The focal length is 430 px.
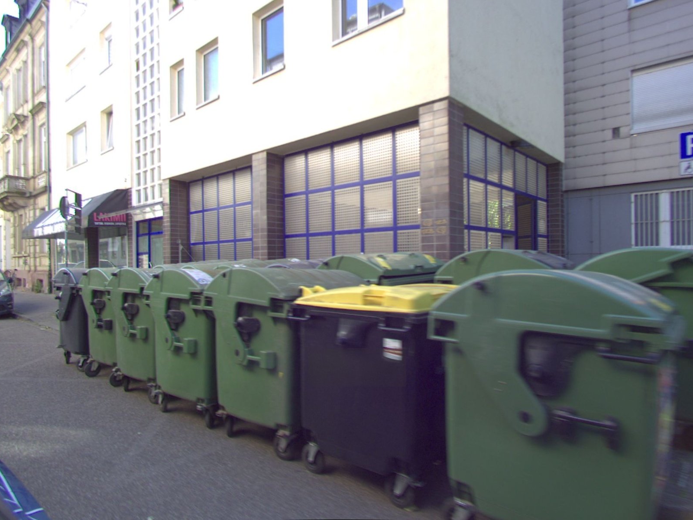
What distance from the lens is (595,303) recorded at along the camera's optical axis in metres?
1.80

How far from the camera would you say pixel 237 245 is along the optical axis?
1083 cm

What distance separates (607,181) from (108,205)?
45.9ft

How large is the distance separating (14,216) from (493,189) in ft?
84.4

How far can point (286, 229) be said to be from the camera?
9.49m

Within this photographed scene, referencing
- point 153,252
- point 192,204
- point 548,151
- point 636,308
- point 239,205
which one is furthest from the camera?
point 153,252

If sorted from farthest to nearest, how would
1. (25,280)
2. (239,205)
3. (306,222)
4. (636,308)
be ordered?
(25,280) > (239,205) > (306,222) > (636,308)

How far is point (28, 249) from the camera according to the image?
21.2m

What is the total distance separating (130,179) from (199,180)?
3.25m

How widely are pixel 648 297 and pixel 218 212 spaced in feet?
35.5

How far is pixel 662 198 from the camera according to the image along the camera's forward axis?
9.71m

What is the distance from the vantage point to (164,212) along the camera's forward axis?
39.9 feet

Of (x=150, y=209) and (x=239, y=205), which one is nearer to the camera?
(x=239, y=205)

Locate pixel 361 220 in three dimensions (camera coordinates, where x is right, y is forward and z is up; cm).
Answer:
(26, 806, 72)

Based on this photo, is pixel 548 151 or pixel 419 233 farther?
pixel 548 151

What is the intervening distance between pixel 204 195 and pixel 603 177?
10.1 meters

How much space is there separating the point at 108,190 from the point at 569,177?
566 inches

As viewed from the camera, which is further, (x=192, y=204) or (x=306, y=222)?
(x=192, y=204)

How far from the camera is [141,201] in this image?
13374 mm

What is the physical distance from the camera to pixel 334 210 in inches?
337

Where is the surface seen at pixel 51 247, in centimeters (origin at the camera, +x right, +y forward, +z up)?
(-1333, 1938, 56)

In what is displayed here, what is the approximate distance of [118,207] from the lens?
13655mm

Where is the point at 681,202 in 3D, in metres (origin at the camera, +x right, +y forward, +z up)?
(7.30, 9.51, 1.22)
